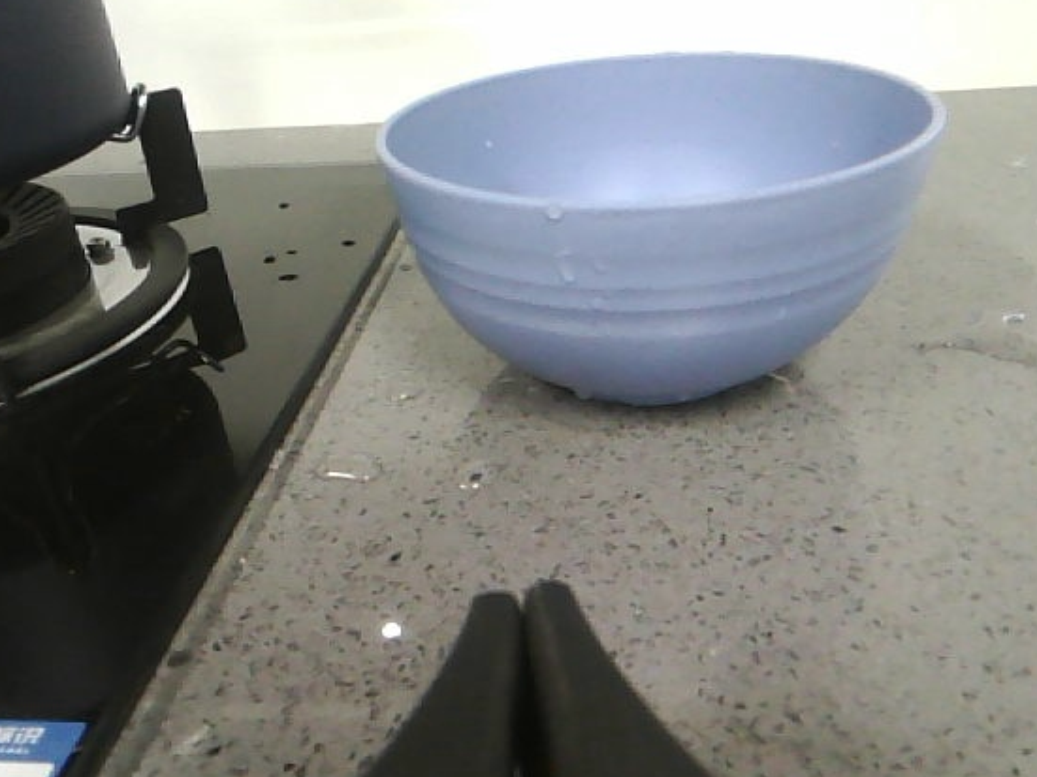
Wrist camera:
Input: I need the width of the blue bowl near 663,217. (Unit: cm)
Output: 11.8
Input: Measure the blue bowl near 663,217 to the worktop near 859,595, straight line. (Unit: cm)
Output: 8.8
